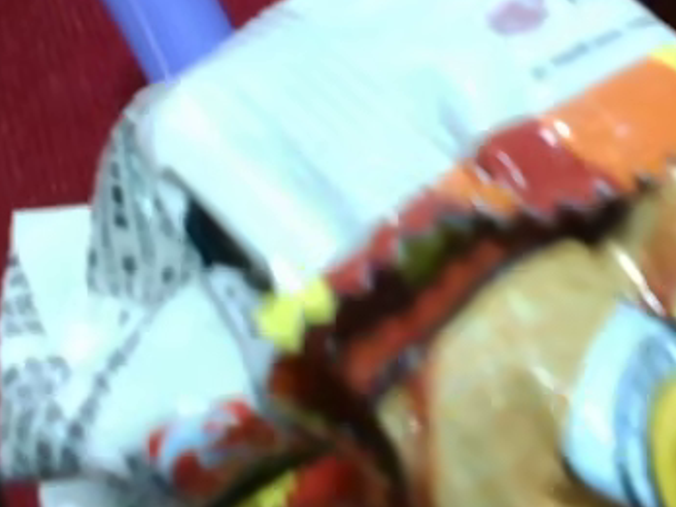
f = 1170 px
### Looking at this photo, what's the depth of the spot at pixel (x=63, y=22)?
26.0 centimeters

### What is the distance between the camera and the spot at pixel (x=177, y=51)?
20.5 centimeters

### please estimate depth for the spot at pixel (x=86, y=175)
24.7 centimeters

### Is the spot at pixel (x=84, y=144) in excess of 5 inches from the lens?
yes

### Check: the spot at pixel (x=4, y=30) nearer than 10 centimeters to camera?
no

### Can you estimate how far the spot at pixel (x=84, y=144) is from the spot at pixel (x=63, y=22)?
3.0 centimeters

